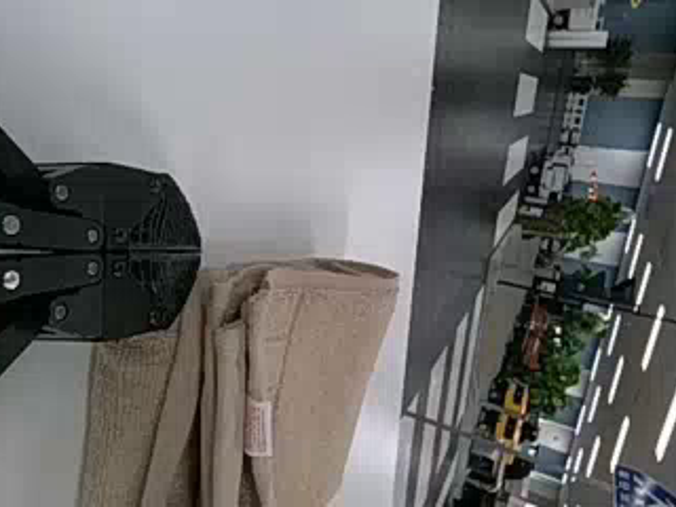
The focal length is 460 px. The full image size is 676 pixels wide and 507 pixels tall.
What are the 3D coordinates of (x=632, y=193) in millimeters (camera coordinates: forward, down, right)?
(12030, -1635, 7986)

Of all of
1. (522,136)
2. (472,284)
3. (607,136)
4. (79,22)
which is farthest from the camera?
(607,136)

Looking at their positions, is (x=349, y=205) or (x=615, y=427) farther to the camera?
(x=615, y=427)

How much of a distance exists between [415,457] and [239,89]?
16.210 feet

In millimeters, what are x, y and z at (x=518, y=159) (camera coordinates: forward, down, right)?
(7197, -1506, 2893)

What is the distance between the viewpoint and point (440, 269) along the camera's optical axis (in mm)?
4243

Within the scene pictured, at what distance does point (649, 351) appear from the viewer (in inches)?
303.83

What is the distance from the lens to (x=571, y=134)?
40.723 ft

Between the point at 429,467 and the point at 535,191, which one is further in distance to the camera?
the point at 535,191

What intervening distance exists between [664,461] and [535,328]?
591.3cm

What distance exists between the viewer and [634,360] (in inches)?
327.87

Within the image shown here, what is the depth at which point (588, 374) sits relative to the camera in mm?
11763

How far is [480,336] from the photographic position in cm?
700.4

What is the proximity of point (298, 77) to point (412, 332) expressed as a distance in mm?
3726

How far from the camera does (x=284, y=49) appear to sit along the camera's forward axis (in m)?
0.261

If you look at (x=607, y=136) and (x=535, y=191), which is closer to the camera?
(x=535, y=191)

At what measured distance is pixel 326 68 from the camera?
0.299 metres

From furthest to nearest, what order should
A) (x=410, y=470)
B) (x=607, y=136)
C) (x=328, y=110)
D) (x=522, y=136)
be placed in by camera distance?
1. (x=607, y=136)
2. (x=522, y=136)
3. (x=410, y=470)
4. (x=328, y=110)

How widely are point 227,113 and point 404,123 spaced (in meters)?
0.228

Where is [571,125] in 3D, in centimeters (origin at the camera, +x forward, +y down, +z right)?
(1237.5, -354.7, 647.2)

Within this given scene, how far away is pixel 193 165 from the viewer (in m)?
0.223

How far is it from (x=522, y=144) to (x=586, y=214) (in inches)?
92.37

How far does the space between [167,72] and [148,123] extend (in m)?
0.025
